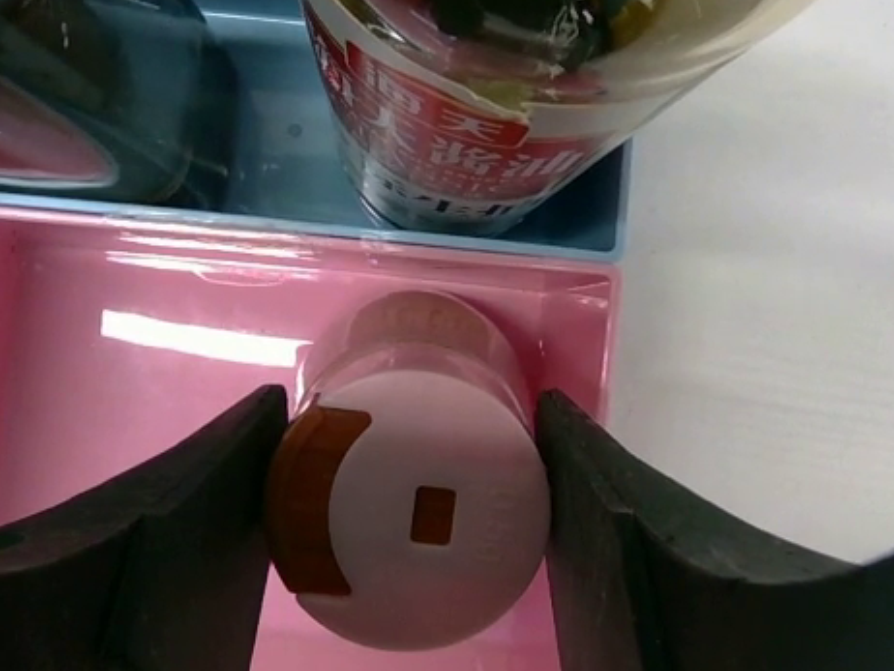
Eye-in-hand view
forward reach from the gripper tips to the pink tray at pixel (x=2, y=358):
4.6 centimetres
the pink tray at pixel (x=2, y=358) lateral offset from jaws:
left: 12.0 centimetres
